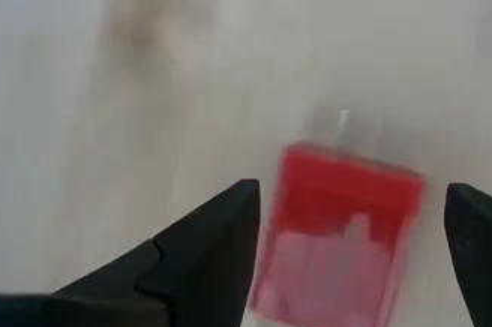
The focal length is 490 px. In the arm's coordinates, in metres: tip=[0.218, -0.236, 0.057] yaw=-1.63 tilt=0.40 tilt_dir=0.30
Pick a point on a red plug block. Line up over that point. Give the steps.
Red plug block: at (347, 197)
Going straight down, the gripper lands at: (359, 181)
Gap right in the picture: about -0.004 m
Gap up in the picture: about -0.005 m
Picture right, in the arm's axes = (cos(yaw), sin(yaw)) = (cos(-1.63), sin(-1.63)) = (-0.059, -0.998)
Picture up, in the arm's axes = (-sin(yaw), cos(yaw)) = (0.998, -0.059)
Move = gap right * picture right + gap up * picture up = -0.004 * (-0.059, -0.998) + (-0.005) * (0.998, -0.059) = (-0.005, 0.004) m
Target = tip + move = (0.218, -0.236) + (-0.005, 0.004) = (0.213, -0.232) m
Length of the move = sqrt((-0.005)^2 + 0.004^2) = 0.006 m
Lined up before moving (within 0.02 m)? 0.006 < 0.02, so yes
